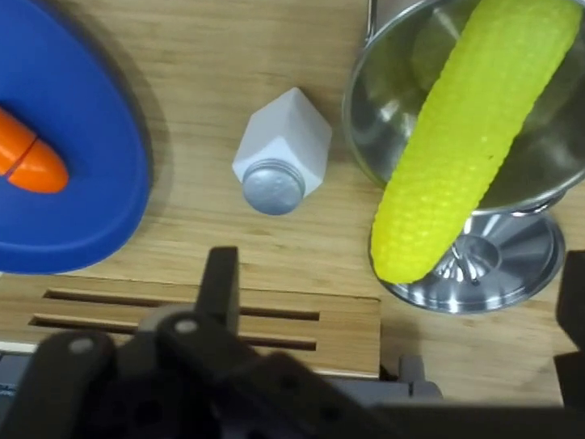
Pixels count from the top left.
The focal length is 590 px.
Estimate the real-world distance between the white shaker at (x=293, y=130) and the surface at (x=389, y=115). A rough figure will do.
=> Approx. 2 inches
24 inches: is the steel pot at (x=584, y=114) farther than that from the camera? Write 1 for yes and 0 for no.
=> 0
how far away is the white shaker at (x=293, y=130) from the camera in this shot
A rough figure will do.
=> Approx. 12 inches
